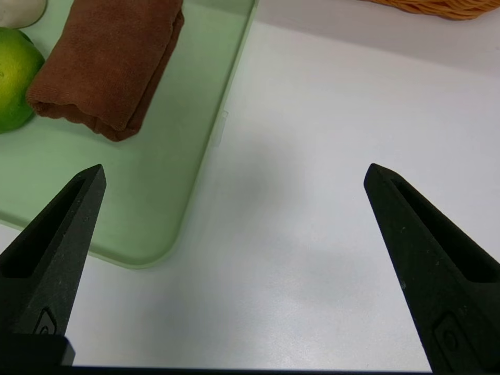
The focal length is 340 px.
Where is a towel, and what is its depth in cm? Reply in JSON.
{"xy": [96, 79], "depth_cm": 22.8}
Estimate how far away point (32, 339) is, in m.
0.056
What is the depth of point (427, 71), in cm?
27.1
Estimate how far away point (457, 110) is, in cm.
26.4
